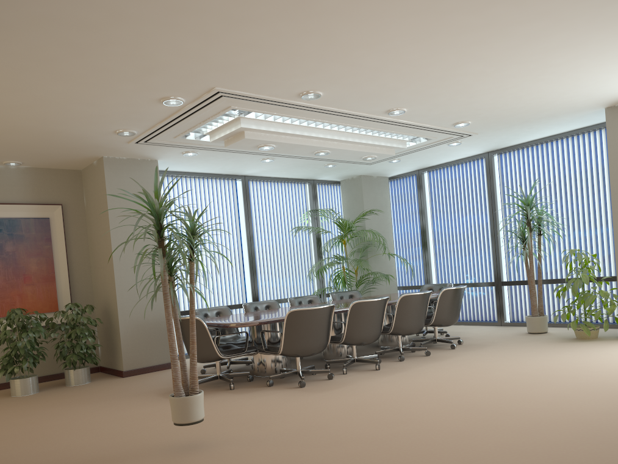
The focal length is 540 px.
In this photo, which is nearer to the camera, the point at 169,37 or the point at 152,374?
the point at 169,37

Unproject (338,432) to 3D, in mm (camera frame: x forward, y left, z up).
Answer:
(3907, -220, -1500)

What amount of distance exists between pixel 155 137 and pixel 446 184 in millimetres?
5743

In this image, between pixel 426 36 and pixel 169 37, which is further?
pixel 426 36

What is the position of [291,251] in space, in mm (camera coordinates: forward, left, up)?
(10332, 339, -373)

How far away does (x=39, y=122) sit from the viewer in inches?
229

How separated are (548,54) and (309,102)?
2.37 m

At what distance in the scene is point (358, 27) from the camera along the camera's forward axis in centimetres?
429

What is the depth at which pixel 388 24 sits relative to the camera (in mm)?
4285

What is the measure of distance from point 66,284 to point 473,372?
226 inches

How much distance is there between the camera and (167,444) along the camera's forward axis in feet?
13.0

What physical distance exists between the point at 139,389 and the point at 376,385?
9.49 feet

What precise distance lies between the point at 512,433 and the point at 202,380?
3.53m

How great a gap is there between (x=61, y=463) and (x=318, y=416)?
199 centimetres

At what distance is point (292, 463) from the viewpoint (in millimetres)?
3333

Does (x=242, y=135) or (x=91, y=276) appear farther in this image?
(x=91, y=276)

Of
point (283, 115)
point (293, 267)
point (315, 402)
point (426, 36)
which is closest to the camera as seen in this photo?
point (426, 36)

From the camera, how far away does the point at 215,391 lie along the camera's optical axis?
19.1 ft

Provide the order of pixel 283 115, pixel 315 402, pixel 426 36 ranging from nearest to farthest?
pixel 426 36 → pixel 315 402 → pixel 283 115

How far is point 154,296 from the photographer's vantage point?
12.5 feet

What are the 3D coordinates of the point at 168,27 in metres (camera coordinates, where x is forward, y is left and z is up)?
(4.01, 1.01, 1.45)

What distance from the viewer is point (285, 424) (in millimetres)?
4261

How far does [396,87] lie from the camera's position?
5724 mm
